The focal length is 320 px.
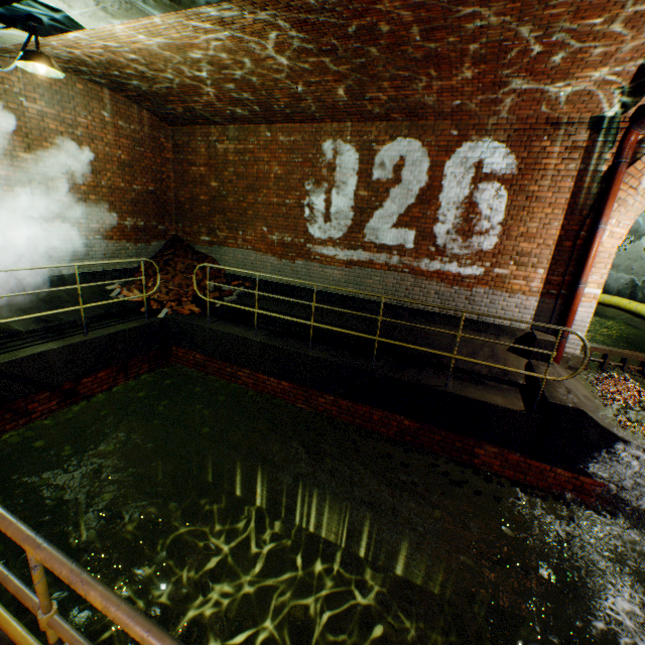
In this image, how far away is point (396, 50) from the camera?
4.55 metres

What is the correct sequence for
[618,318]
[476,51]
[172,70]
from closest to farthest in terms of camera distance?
[476,51]
[172,70]
[618,318]

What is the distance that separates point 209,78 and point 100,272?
5.07 metres

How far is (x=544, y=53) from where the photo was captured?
4.25 metres

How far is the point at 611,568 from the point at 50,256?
458 inches

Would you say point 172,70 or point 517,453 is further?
point 172,70

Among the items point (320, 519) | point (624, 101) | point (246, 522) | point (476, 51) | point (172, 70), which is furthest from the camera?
point (246, 522)

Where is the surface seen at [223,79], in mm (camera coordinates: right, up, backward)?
(-1876, 4599, -6094)

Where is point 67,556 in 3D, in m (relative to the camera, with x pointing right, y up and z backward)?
(-0.82, -0.75, -1.03)

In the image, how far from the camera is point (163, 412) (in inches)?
310

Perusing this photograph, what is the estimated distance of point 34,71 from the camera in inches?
154

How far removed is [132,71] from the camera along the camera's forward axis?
6160 mm

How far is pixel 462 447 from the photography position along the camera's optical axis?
17.6 feet

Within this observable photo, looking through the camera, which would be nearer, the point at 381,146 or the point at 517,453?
the point at 517,453

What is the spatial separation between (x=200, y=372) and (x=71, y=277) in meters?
3.62

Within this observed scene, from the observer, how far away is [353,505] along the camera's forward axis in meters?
6.59

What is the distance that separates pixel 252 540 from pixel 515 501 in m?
5.55

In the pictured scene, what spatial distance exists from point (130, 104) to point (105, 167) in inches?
67.9

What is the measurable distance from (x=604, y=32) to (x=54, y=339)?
8.94 metres

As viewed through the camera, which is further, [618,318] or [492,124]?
[618,318]

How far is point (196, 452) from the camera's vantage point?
8273 millimetres

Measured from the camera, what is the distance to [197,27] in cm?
420

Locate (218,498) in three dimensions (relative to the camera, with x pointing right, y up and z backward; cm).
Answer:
(-260, -439, -805)
